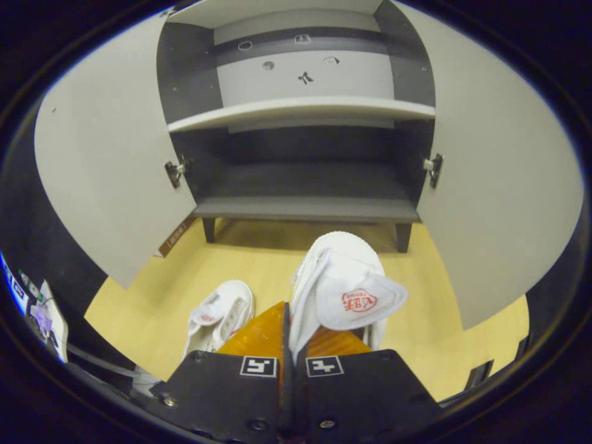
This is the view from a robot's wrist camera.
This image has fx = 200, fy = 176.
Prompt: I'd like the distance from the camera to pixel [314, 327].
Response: 10.1 centimeters

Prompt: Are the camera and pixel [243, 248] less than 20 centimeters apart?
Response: no

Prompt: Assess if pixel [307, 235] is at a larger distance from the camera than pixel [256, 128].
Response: no

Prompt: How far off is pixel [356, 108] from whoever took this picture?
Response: 25.0 centimeters

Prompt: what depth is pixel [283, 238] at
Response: 46.6 centimeters

